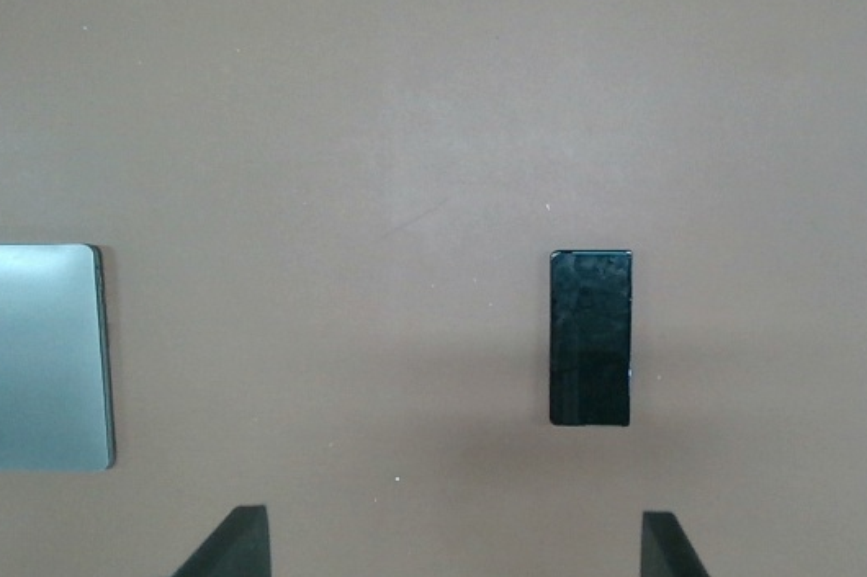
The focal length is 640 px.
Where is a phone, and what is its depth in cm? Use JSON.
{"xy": [591, 285], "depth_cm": 55.5}
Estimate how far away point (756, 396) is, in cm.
56.6
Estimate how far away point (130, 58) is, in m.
0.56
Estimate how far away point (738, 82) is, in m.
0.54
